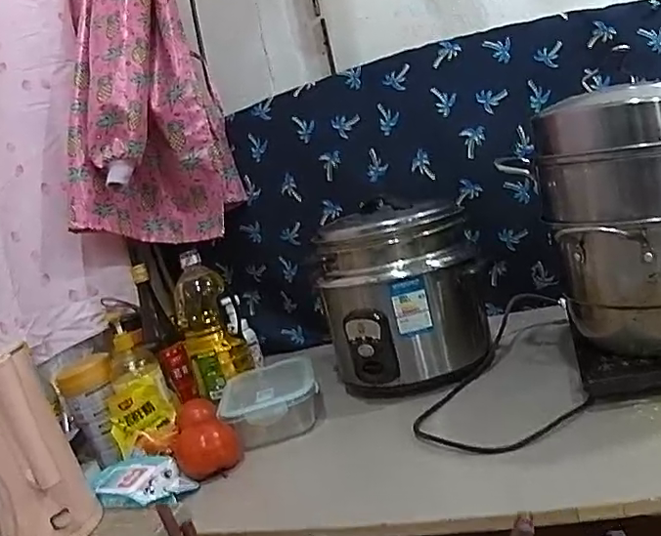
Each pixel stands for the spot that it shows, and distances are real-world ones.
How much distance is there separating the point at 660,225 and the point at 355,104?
627 mm

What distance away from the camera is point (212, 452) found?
30.29 inches

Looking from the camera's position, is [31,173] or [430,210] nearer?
[430,210]

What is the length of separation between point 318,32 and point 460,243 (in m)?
0.599

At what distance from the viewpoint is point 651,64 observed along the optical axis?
880 millimetres

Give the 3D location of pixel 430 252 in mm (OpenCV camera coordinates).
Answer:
(138, -22, 838)

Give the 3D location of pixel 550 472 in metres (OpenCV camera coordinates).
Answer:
(0.217, 0.202, 0.552)

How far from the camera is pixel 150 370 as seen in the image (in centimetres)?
89.9

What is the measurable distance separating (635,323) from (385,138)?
57.9cm

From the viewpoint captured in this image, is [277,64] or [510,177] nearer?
[510,177]

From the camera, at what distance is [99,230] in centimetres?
103.9

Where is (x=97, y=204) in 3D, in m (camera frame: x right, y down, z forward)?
(-0.419, -0.128, 1.029)

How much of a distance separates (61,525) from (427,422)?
19.08 inches

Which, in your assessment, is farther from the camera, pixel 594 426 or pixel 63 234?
pixel 63 234

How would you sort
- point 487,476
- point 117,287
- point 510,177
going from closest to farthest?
point 487,476 → point 510,177 → point 117,287

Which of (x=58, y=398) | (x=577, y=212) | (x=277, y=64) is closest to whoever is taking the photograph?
(x=577, y=212)

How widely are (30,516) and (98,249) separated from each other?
0.608 m

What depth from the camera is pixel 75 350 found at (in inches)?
42.19

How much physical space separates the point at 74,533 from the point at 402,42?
99.7 cm

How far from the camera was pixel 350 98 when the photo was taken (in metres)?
1.078

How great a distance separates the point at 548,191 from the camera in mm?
707

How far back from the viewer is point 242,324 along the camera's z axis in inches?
43.38

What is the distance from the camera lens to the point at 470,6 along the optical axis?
3.533 feet
